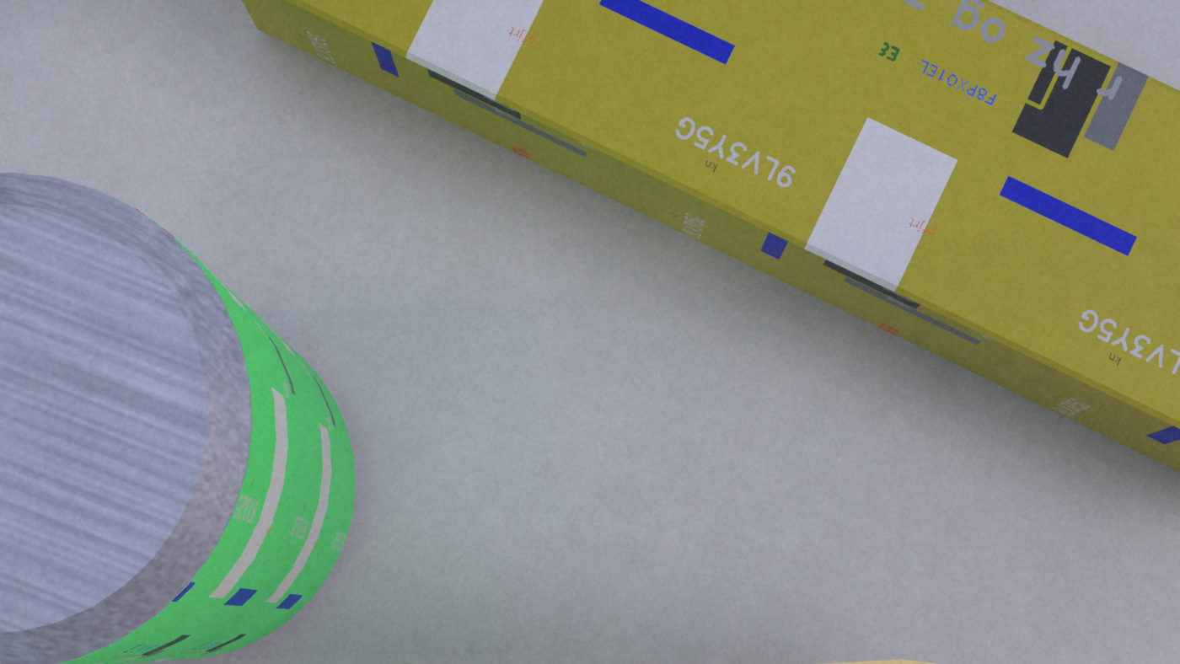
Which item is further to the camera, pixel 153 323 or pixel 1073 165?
pixel 1073 165

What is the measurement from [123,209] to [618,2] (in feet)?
0.38

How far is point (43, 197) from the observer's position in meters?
0.28

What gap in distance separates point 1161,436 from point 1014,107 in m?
0.05

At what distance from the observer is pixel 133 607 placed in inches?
10.97

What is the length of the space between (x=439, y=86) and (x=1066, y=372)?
0.326 ft

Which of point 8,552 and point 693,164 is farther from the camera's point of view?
point 693,164

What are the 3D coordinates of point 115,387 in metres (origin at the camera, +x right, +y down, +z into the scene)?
(-0.050, 0.006, 0.279)

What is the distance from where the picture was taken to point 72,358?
0.28 meters

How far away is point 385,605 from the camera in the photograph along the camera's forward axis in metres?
0.41

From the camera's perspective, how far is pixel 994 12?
1.248 ft

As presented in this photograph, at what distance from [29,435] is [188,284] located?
2.3 cm

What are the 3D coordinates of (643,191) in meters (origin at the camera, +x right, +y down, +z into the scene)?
(0.008, -0.021, 0.395)

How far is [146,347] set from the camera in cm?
27.9

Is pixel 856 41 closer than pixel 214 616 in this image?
No

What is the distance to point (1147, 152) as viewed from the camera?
378 millimetres

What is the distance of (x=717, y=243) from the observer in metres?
0.41
